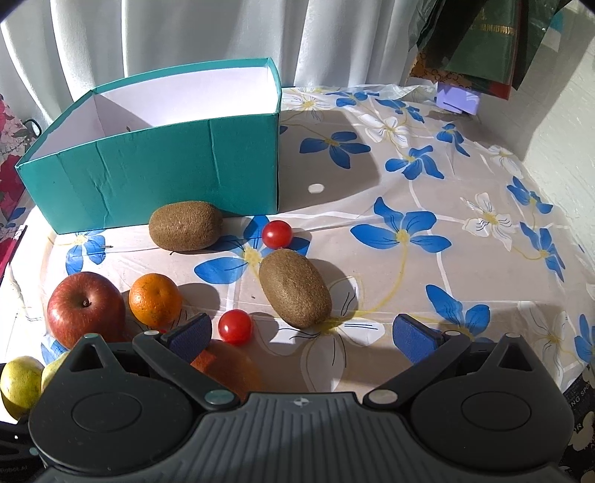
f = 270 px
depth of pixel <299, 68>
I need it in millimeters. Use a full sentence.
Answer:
Along the camera's viewing axis, pixel <299, 68> is 477mm out.
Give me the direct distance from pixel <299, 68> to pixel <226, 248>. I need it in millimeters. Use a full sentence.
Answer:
The 3D distance between pixel <299, 68> and pixel <226, 248> comes to 437mm.
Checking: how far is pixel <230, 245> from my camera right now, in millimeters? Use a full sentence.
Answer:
Looking through the camera, pixel <230, 245> is about 253mm away.
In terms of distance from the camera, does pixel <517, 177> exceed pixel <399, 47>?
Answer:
nope
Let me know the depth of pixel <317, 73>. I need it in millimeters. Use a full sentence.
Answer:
The estimated depth of pixel <317, 73> from the camera is 486mm.
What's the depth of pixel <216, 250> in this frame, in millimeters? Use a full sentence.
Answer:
The estimated depth of pixel <216, 250> from the camera is 248mm.
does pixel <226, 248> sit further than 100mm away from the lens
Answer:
yep
